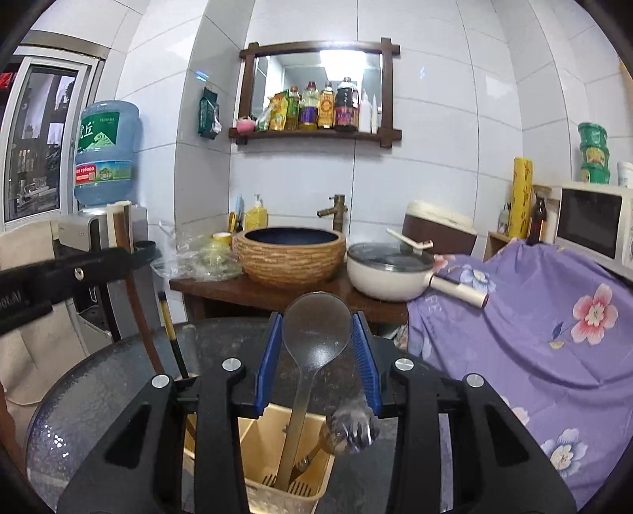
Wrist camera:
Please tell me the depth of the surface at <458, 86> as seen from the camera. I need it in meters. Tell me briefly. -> The surface at <458, 86> sits 0.807 m from the camera.
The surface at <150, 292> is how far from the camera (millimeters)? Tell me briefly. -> The surface at <150, 292> has a depth from the camera of 840 mm.
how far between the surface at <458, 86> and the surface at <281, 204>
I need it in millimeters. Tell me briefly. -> As the crow flies, the surface at <458, 86> to the surface at <281, 204> is 1057 mm.
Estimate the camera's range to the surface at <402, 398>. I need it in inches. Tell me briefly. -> The distance between the lens and the surface at <402, 398> is 2.5 in.
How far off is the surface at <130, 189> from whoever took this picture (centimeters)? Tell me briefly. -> The surface at <130, 189> appears at a camera distance of 71.2 cm.
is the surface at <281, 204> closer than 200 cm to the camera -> Yes
